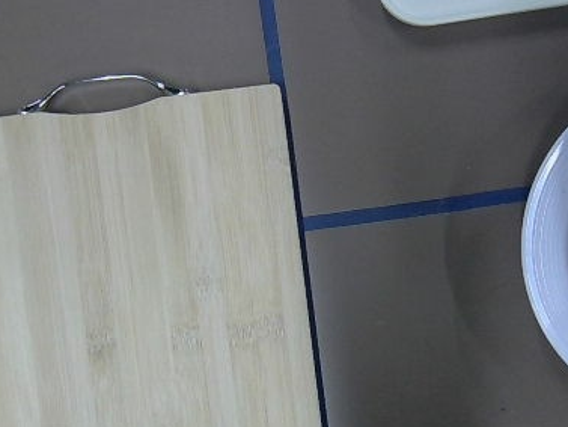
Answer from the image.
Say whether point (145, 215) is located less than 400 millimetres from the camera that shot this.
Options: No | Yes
No
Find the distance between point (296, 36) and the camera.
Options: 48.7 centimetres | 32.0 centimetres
48.7 centimetres
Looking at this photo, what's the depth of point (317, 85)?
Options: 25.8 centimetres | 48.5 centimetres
48.5 centimetres
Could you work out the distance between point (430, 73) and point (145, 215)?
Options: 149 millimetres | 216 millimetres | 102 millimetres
216 millimetres
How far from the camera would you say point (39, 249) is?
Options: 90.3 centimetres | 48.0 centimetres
48.0 centimetres
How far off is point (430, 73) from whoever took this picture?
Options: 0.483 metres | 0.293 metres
0.483 metres
